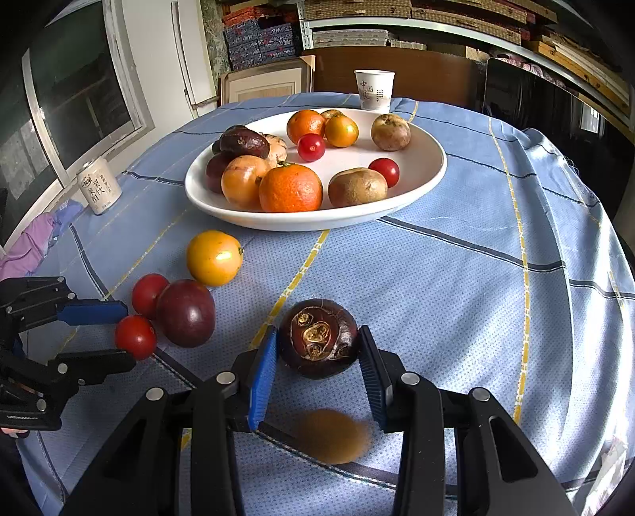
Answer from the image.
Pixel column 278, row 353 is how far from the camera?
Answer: 118 millimeters
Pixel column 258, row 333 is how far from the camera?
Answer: 137 millimeters
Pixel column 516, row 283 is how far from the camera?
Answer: 134 millimeters
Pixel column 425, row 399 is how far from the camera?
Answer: 66 millimeters
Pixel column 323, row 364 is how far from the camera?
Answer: 104 millimeters
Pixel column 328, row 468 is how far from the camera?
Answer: 86 millimeters
